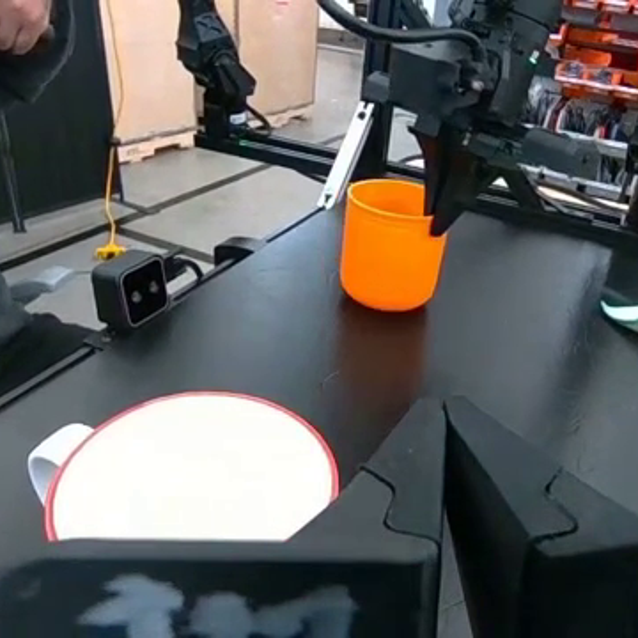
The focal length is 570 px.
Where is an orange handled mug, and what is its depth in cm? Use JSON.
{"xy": [390, 247], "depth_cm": 43.3}
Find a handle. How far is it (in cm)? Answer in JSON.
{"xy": [59, 443], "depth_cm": 19.0}
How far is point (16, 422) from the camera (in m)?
0.323
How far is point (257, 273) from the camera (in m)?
0.511
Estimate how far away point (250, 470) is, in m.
0.180
